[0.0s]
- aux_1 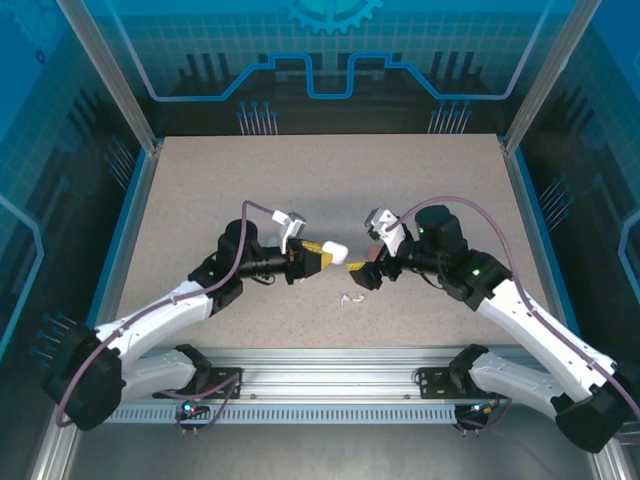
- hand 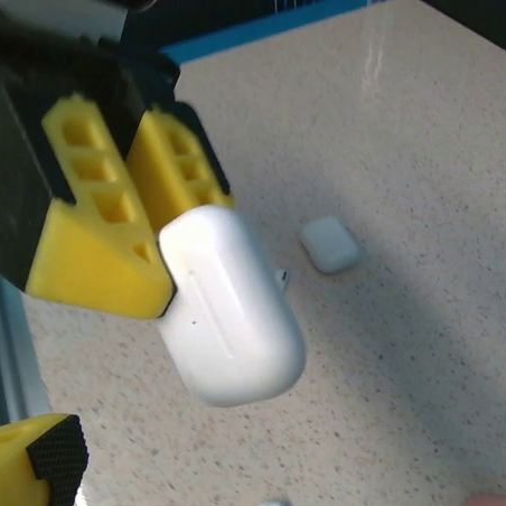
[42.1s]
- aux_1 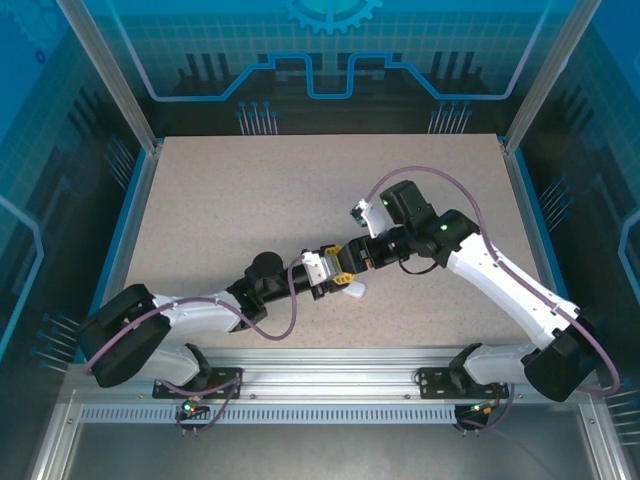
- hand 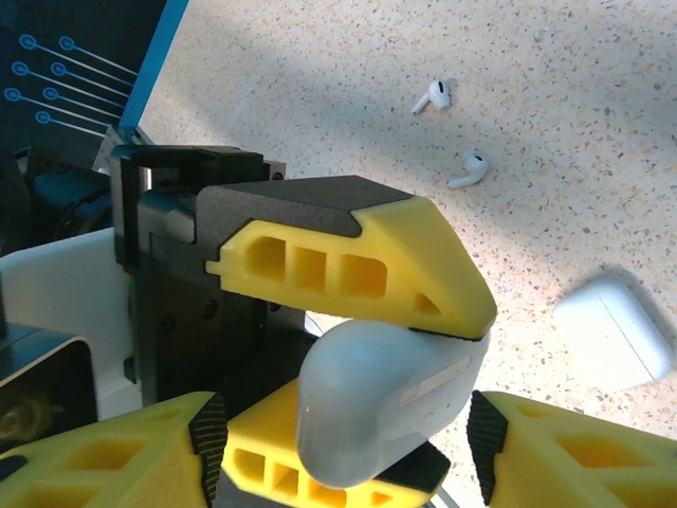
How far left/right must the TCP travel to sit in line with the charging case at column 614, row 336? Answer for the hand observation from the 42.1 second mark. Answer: right by 15 centimetres
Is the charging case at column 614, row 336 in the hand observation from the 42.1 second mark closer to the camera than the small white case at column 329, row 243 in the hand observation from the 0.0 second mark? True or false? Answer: true
